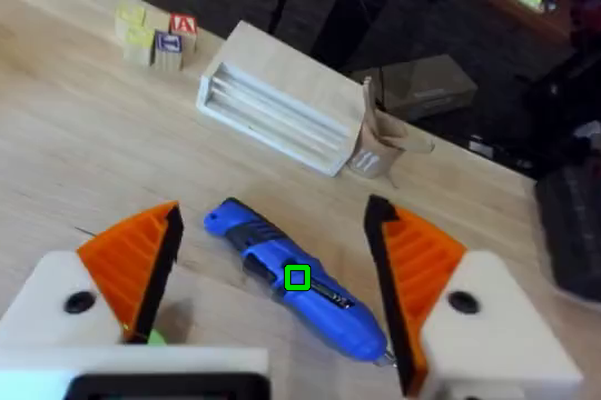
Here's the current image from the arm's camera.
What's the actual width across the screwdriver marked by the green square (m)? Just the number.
0.052
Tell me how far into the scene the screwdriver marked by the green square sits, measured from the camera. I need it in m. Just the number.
0.380
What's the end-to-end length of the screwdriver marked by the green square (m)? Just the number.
0.224
